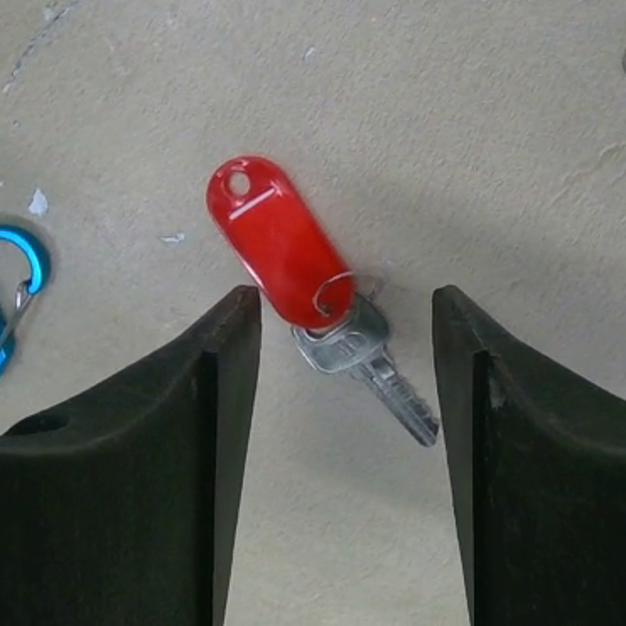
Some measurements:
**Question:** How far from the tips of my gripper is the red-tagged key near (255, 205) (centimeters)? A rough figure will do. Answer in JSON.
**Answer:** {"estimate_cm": 4}

